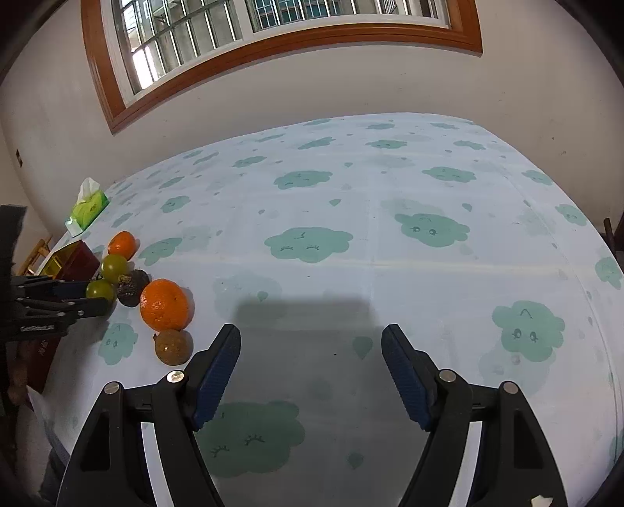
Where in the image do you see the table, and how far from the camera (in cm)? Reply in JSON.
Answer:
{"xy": [351, 254], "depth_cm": 17.9}

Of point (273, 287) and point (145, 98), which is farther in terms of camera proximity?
point (145, 98)

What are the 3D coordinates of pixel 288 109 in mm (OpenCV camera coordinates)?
(-71, -499, 649)

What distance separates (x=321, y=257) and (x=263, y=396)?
0.108 meters

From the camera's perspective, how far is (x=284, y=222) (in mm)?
223

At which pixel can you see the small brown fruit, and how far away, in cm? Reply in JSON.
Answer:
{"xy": [174, 346], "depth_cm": 12.7}

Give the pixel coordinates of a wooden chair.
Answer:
(39, 254)

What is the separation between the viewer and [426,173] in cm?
24.8

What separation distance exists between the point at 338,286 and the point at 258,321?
5.8 cm

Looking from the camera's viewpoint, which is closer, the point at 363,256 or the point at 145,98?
the point at 363,256

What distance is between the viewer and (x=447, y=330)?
121mm

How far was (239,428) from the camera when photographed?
10.4cm

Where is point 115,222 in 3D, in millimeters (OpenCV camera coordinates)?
(-391, -85, 359)

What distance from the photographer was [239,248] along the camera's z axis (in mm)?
209

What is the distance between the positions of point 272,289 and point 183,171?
43.7cm

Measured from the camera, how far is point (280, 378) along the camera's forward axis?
12.2 cm

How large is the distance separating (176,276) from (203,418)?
0.557 ft

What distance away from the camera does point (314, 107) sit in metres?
0.634

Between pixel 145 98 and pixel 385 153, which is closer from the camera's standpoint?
pixel 385 153

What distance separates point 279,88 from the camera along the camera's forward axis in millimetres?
603
